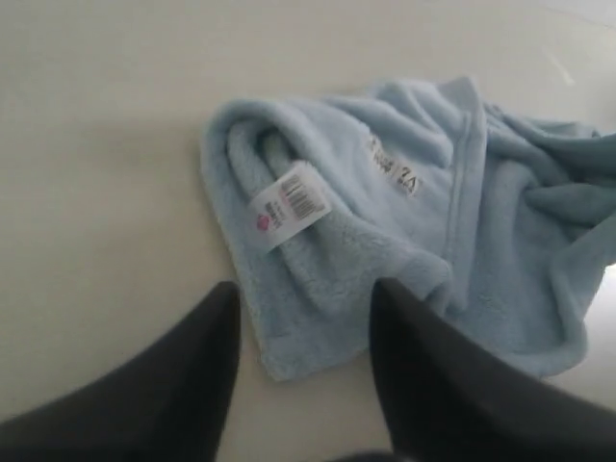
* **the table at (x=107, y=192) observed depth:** 21.9 centimetres
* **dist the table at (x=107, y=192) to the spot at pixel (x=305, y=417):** 13.5 centimetres
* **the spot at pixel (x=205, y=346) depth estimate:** 8.3 centimetres
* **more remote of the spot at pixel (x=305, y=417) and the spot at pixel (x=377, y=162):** the spot at pixel (x=377, y=162)
